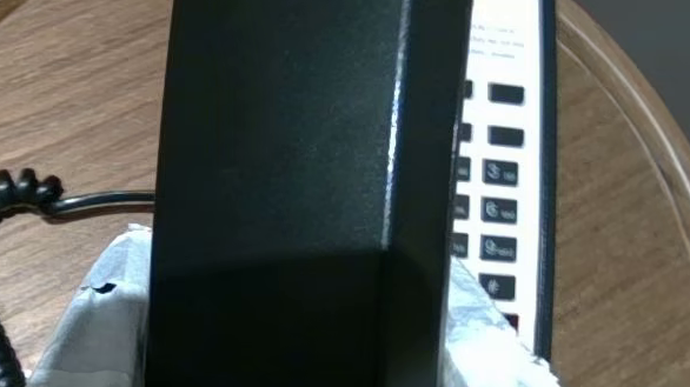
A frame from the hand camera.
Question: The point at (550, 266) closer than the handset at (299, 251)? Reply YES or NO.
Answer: NO.

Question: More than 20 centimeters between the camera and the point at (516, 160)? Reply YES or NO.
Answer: YES.

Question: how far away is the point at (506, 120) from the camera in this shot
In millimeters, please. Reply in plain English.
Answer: Seen from the camera, the point at (506, 120) lies at a depth of 325 millimeters.

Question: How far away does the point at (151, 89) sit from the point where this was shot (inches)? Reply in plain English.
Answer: The point at (151, 89) has a depth from the camera of 13.0 inches.

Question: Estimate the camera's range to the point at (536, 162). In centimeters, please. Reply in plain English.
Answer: The range from the camera to the point at (536, 162) is 32.6 centimeters.

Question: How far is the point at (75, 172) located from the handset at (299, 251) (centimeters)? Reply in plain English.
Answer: Measured point to point, the point at (75, 172) and the handset at (299, 251) are 23.3 centimeters apart.

